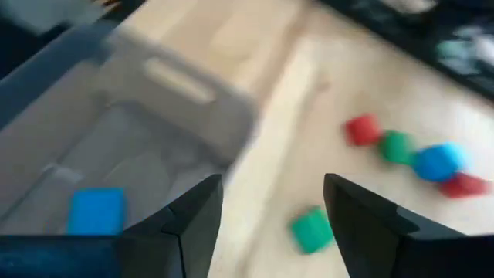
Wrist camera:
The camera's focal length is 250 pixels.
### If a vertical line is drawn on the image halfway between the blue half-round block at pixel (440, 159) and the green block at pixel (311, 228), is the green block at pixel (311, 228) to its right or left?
left

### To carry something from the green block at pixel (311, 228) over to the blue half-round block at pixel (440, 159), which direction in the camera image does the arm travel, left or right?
right

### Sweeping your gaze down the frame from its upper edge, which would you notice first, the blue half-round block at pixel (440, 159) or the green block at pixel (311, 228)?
the blue half-round block

